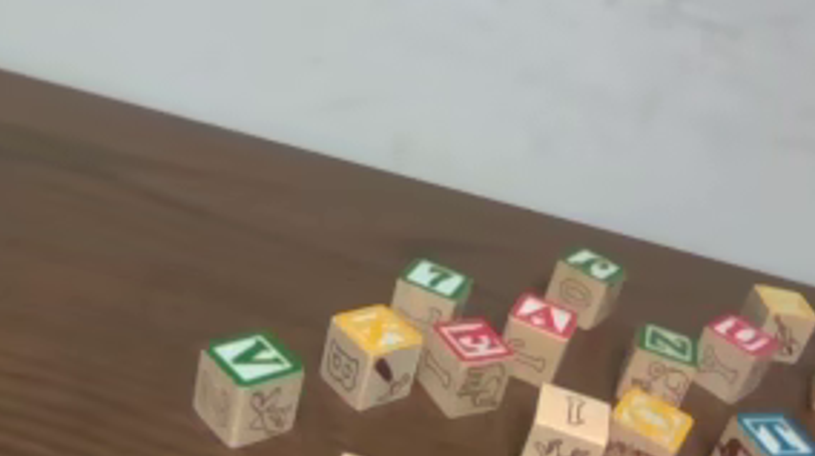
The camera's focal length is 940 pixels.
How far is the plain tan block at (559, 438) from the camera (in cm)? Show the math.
Real span ~ 2.9 cm
Opposite edges: (532, 430), (603, 452)
Apparent span = sqrt((603 - 532)**2 + (452 - 430)**2) = 74 px
Distance = focal length * real span / apparent span = 940 * 2.9 / 74 = 36.8 cm
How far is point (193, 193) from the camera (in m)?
0.529
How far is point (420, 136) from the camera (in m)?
0.608
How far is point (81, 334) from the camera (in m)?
0.398
